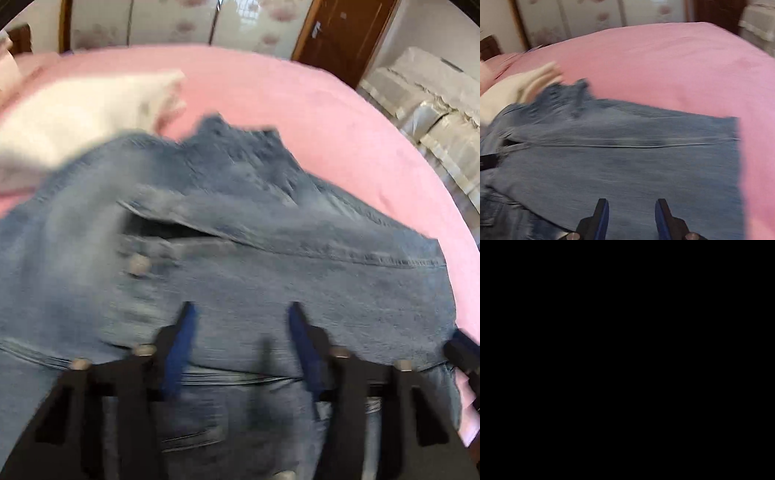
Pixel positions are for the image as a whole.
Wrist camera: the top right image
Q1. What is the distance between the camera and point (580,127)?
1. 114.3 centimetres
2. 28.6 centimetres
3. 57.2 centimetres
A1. 2.

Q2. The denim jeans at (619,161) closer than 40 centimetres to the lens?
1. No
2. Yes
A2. 2.

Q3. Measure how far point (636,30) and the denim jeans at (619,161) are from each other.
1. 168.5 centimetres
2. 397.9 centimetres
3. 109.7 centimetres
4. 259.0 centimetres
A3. 3.

